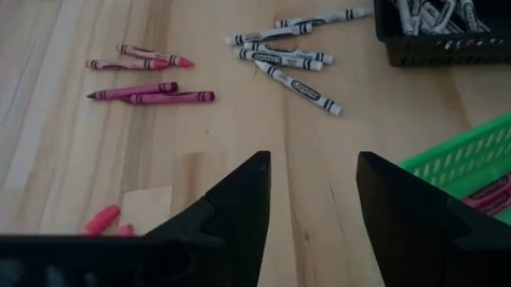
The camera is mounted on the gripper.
(1) Would a gripper entering from the left border of the photo reach the green tray @ (499, 144) sooner than one entering from the right border?
Solution: no
(2) With the camera turning rightward, would whatever is at the centre of the current view leave the shot earlier or later than the green tray @ (499, 144)?
Solution: earlier
